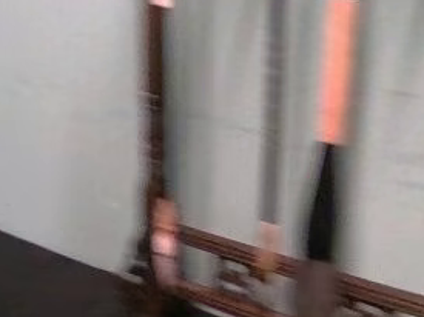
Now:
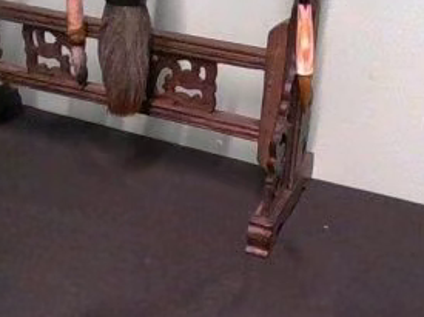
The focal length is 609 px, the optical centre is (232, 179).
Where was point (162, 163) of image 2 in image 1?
out of view
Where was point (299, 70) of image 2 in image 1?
out of view
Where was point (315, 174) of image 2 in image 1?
out of view
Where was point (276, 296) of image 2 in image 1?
out of view
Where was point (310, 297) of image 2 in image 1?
out of view
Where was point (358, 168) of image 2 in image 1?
out of view
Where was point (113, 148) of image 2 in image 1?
out of view
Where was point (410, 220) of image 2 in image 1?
out of view
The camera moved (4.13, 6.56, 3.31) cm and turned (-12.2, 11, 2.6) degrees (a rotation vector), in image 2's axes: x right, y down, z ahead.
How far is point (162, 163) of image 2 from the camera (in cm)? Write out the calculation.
Match in image 1: out of view, so can't triangulate
Estimated depth ≈ 44.0 cm
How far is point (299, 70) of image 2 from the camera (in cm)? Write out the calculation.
Match in image 1: out of view, so can't triangulate
Estimated depth ≈ 32.8 cm
